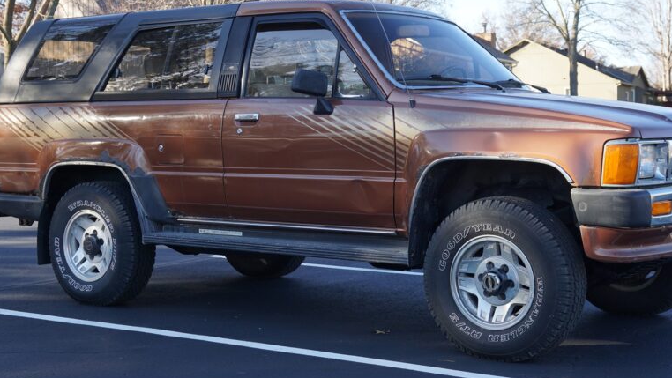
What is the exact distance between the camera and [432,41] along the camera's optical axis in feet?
20.8

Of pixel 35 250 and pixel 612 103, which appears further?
pixel 35 250

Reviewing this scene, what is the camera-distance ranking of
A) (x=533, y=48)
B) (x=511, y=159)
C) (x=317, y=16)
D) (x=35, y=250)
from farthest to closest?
(x=533, y=48), (x=35, y=250), (x=317, y=16), (x=511, y=159)

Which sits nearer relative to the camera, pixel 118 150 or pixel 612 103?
pixel 612 103

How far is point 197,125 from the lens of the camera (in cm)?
639

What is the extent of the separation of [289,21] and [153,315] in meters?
2.24

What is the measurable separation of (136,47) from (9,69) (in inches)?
49.9

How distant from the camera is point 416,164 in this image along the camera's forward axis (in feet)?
18.2

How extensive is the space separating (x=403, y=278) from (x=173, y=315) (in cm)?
232

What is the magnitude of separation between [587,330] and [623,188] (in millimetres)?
1576

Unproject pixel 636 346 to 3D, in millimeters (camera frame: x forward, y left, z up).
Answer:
(5773, -1795, -943)

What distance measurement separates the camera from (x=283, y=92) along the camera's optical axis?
6170mm

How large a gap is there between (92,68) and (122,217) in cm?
117

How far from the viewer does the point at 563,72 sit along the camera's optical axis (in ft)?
226

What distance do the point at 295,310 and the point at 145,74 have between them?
2.00 meters

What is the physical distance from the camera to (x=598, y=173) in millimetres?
4989

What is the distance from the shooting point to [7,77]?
749 centimetres

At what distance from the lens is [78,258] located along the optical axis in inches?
278

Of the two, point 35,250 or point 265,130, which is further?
point 35,250

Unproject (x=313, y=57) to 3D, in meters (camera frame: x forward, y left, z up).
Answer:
(6.14, 0.14, 0.84)

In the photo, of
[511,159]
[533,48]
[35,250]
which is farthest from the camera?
[533,48]

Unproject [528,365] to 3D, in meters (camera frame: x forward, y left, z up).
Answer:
(5.32, -1.06, -0.97)

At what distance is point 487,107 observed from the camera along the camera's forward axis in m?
5.37
